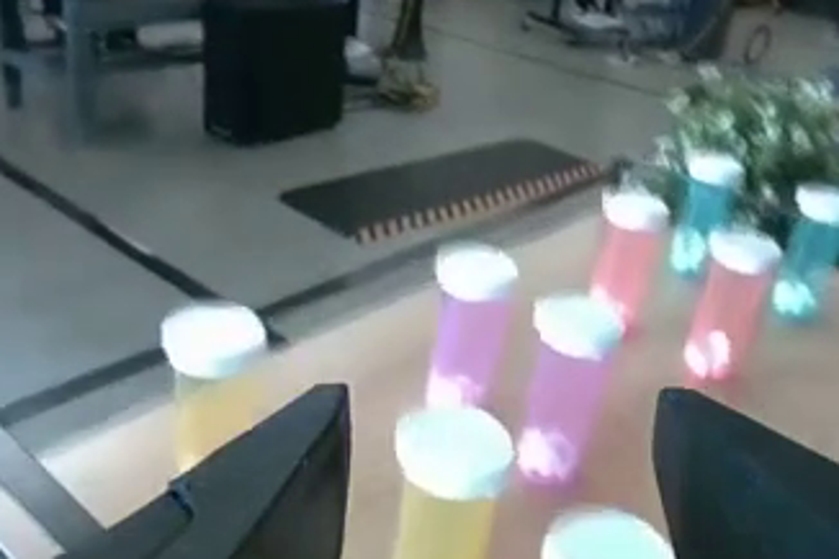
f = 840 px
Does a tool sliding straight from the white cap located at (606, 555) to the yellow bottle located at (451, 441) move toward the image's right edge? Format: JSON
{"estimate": "no"}
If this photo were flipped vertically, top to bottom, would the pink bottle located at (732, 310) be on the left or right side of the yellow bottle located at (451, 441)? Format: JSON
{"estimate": "right"}
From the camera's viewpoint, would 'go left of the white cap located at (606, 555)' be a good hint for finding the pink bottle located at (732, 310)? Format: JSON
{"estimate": "no"}
